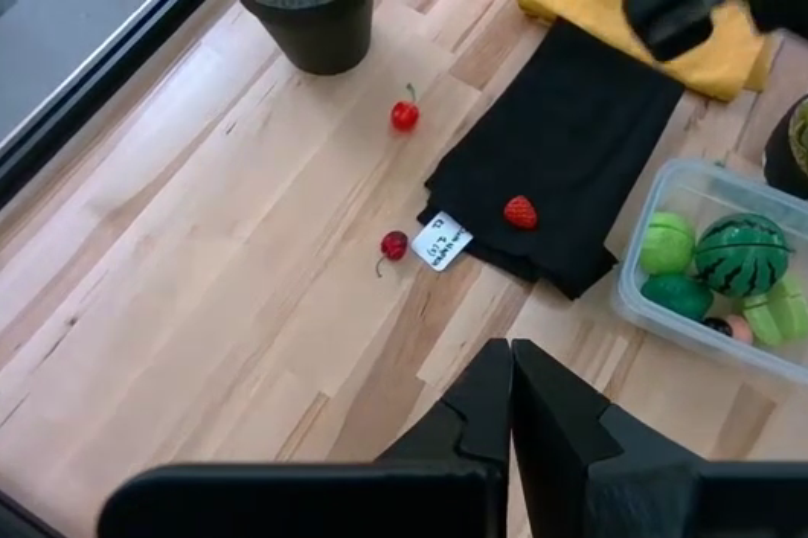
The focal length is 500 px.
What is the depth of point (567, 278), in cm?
38.6
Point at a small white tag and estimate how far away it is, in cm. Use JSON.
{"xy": [444, 236], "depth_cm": 41.2}
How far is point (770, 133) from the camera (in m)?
0.462
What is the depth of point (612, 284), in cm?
41.2
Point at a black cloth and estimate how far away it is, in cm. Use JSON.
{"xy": [558, 144], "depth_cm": 43.8}
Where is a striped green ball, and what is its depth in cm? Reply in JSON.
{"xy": [741, 246], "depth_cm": 34.1}
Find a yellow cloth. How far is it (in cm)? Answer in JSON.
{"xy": [724, 67], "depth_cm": 46.2}
